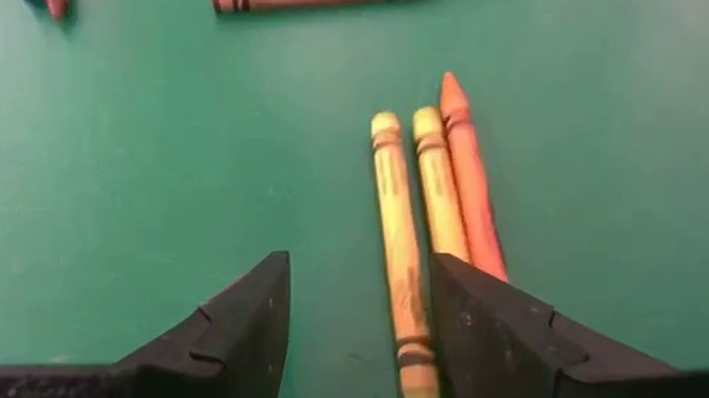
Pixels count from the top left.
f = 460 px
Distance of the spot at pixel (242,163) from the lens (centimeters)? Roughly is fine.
14 cm

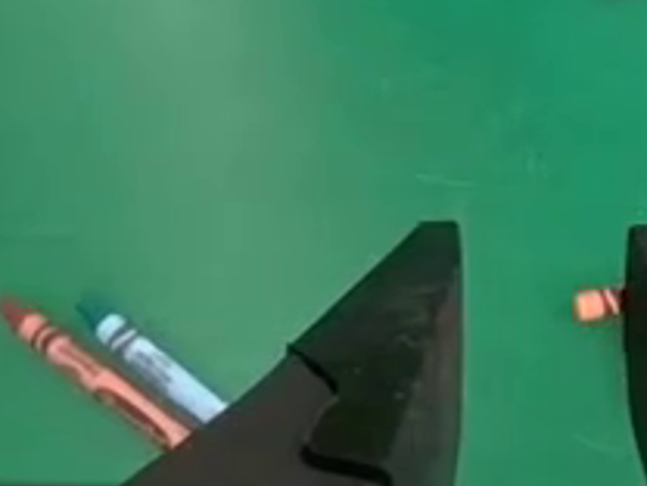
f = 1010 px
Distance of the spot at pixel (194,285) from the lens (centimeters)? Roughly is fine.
33 cm

